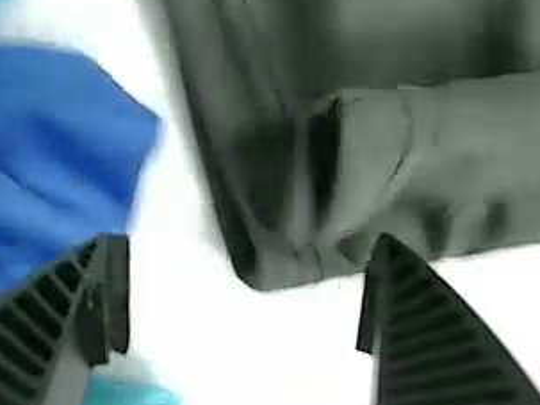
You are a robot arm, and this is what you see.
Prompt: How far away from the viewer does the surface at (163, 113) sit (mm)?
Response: It's 194 millimeters away.

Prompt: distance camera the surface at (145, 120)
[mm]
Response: About 181 millimeters.

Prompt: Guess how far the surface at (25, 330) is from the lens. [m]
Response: About 0.104 meters.

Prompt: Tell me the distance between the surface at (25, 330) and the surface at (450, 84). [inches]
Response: About 5.0 inches, straight-line.

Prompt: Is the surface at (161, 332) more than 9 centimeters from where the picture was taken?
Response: Yes.

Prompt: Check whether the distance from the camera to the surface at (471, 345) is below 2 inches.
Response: No.

